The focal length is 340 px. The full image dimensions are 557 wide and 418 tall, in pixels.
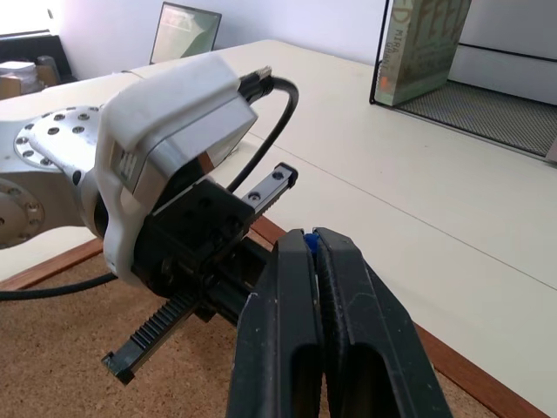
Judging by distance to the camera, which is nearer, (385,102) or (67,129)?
(67,129)

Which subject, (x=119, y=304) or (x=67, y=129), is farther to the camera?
(x=119, y=304)

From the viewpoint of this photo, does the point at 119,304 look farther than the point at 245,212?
Yes

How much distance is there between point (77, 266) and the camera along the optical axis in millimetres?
257

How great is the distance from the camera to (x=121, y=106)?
0.091m

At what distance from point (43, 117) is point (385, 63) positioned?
44.9 centimetres

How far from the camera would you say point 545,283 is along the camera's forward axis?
252 mm

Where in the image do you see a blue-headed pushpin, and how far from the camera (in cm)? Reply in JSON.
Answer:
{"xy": [308, 238], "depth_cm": 8.9}

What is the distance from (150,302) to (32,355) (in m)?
0.071

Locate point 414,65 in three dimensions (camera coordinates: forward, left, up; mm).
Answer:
(501, -207, 212)

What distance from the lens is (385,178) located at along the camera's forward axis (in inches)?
14.56

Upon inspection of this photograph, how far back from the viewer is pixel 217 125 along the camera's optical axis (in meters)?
0.103

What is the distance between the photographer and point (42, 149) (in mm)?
166

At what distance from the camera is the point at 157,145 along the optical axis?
0.305ft

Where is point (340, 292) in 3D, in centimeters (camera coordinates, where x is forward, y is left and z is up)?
(6.7, -1.3, -1.6)

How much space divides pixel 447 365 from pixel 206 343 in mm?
138

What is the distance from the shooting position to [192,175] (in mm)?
131

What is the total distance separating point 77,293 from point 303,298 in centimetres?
22.7
